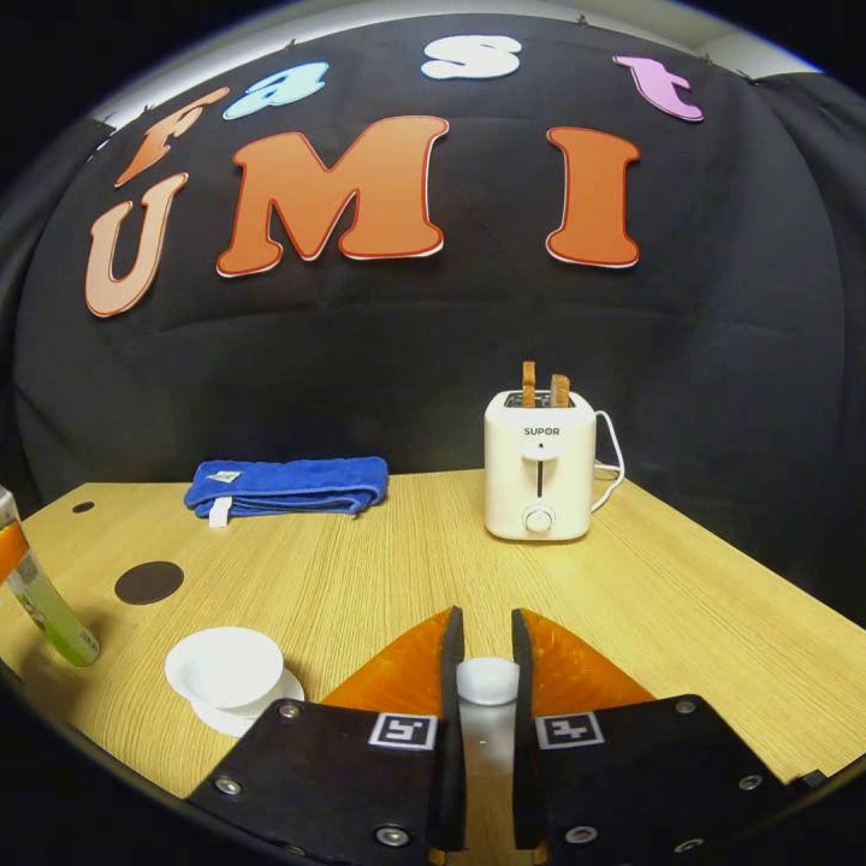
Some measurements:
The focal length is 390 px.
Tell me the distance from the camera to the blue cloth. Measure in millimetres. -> 564 mm.
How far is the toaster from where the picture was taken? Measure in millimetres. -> 401 mm.
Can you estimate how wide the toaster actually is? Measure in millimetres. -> 123 mm.
